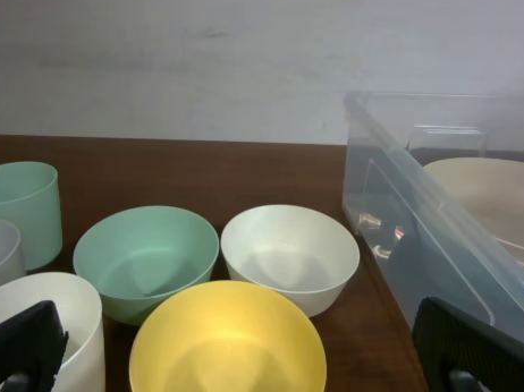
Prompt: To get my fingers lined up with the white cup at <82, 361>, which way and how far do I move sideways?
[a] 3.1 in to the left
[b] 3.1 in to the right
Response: [a]

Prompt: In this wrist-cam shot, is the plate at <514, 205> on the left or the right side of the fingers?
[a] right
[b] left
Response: [a]

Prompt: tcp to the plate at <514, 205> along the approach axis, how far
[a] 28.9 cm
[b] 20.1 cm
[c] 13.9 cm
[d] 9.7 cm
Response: [a]

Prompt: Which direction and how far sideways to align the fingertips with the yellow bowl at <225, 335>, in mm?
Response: 13 mm to the left

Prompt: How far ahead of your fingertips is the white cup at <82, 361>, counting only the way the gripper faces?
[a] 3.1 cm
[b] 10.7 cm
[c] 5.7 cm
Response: [c]

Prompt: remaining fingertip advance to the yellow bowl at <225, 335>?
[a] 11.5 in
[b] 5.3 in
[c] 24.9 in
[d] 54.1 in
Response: [b]

